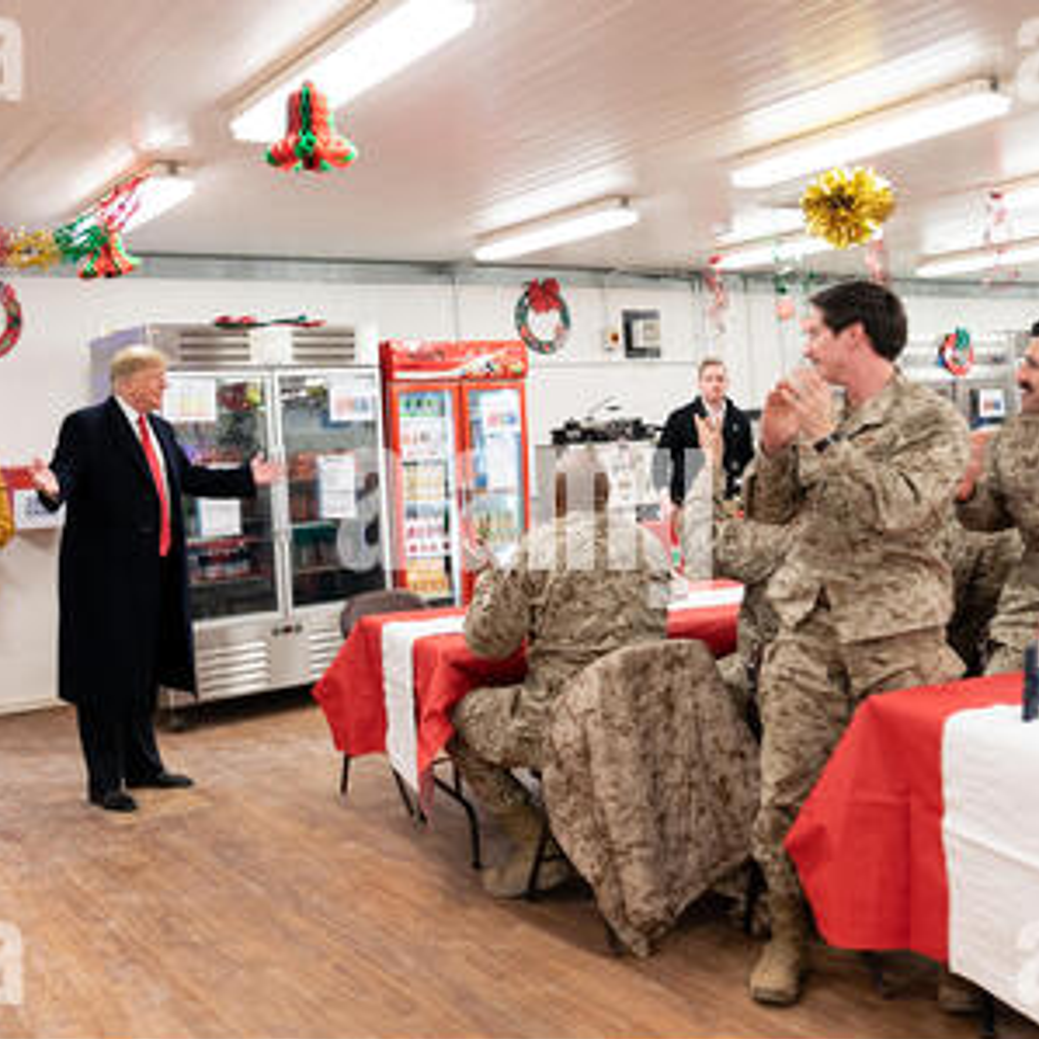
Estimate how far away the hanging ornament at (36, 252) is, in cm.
627.0
